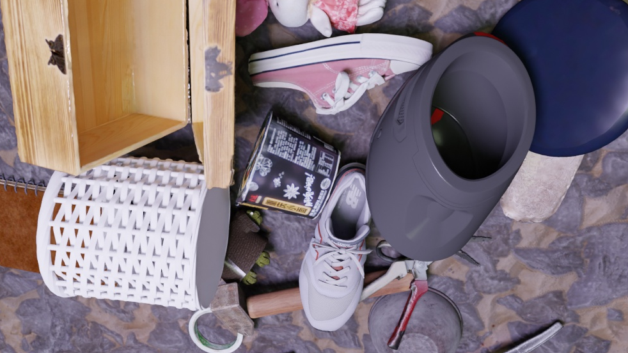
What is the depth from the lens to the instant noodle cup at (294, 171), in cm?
79.8
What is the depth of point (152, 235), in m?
0.879
